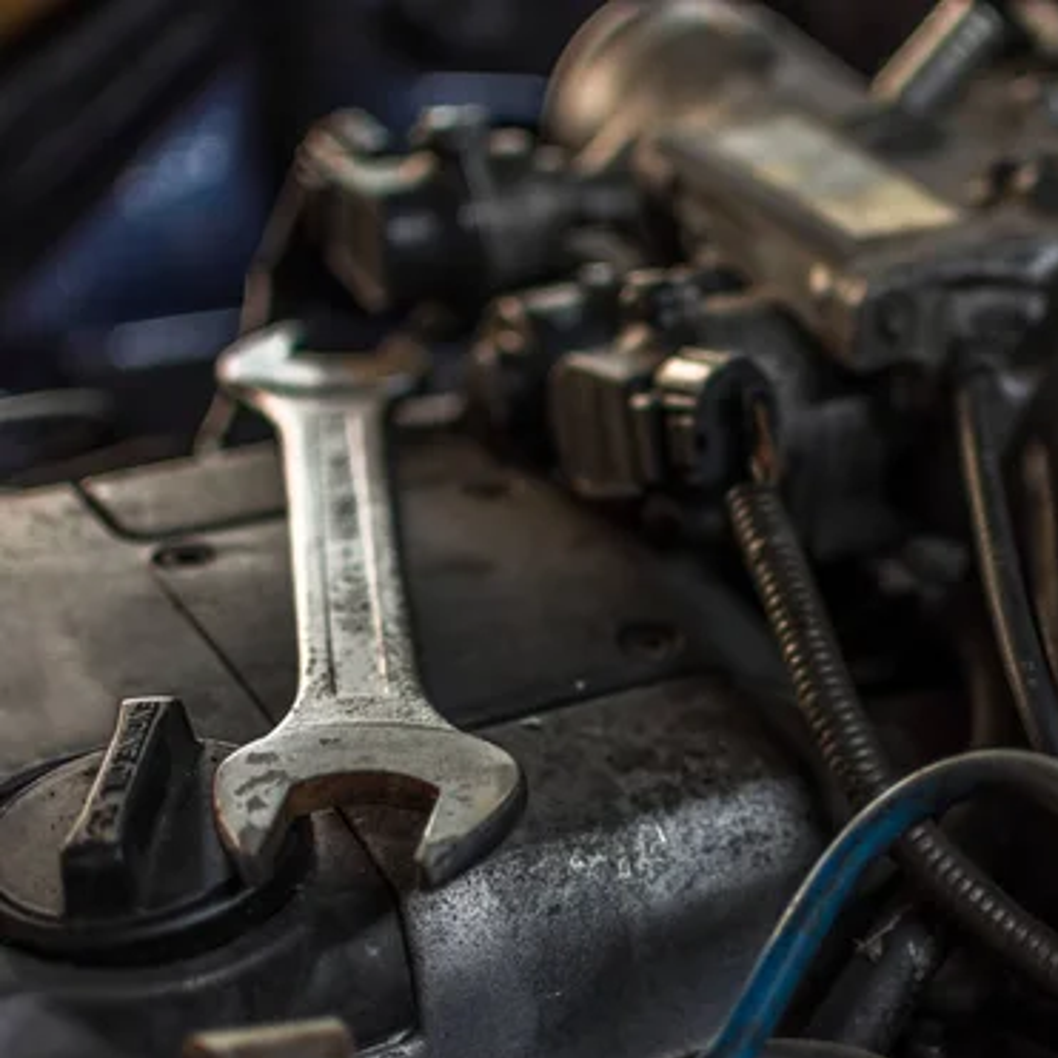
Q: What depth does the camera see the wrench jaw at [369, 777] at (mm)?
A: about 441mm
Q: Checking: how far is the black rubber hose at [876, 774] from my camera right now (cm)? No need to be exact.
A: about 46cm
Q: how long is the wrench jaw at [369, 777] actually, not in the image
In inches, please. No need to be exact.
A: about 2in
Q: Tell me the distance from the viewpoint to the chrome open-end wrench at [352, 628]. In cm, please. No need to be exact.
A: about 49cm
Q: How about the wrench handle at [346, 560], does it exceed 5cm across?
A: no
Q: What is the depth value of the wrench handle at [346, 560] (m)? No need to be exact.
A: about 0.51m
